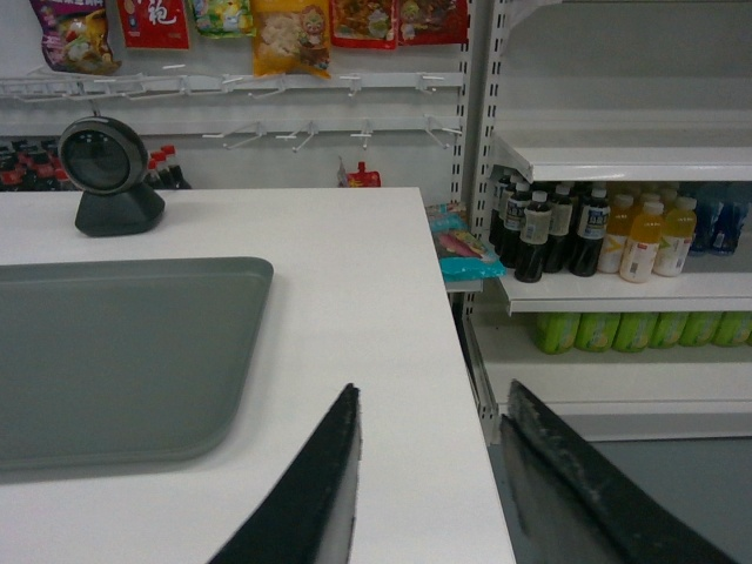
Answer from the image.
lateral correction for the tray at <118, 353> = left
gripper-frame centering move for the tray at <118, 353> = left: 22.8cm, down: 16.7cm
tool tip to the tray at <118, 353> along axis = 22.3cm
